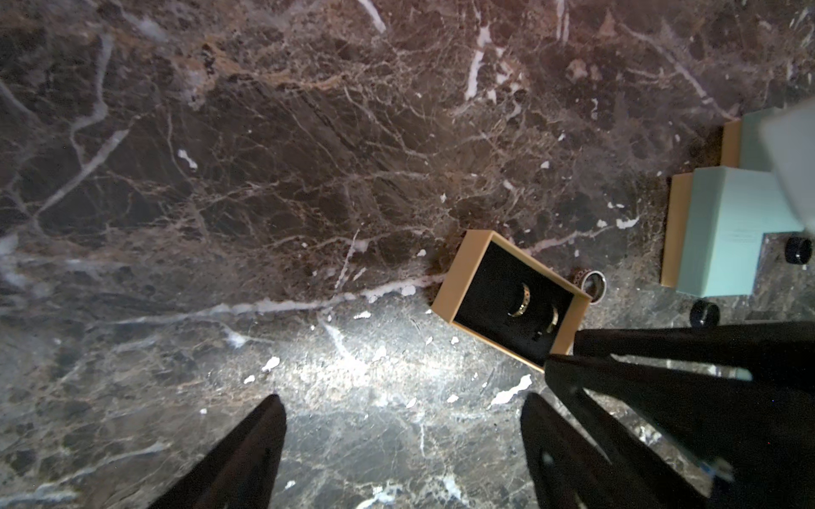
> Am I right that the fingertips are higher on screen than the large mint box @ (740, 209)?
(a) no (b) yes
a
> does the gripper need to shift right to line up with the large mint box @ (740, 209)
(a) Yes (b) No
a
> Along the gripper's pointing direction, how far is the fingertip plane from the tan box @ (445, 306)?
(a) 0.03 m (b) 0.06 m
b
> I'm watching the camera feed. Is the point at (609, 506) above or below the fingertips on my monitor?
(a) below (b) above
a
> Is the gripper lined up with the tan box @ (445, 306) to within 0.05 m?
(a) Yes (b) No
a
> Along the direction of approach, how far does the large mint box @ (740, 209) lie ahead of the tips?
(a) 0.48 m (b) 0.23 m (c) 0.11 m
c
